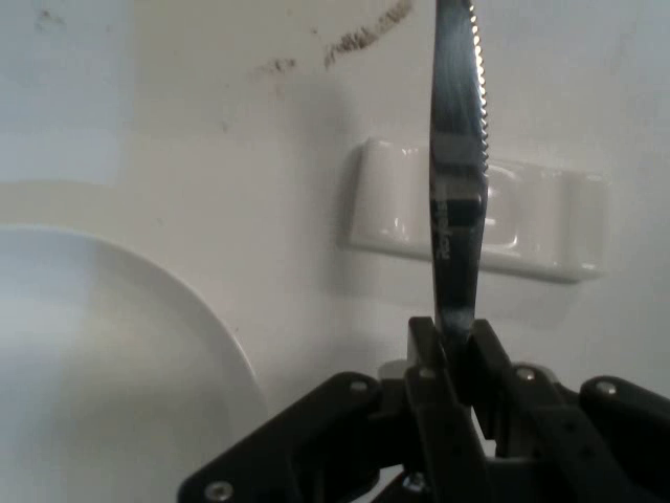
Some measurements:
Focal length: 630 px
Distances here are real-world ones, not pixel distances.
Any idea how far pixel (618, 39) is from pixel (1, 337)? Around 279 millimeters
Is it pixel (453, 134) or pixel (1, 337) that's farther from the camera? Pixel (1, 337)
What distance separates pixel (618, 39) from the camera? Around 275 millimeters
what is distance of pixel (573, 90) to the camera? Around 272 millimeters
